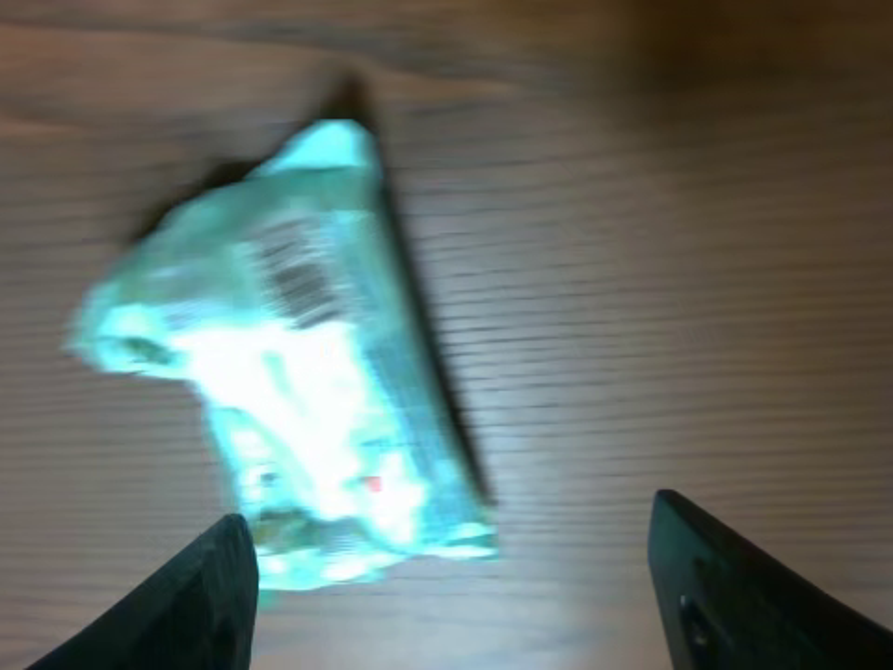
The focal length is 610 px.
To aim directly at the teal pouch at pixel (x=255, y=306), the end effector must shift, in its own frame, up.
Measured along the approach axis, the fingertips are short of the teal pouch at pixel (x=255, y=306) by 45 mm.
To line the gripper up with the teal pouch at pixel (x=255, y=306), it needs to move 37 mm left.
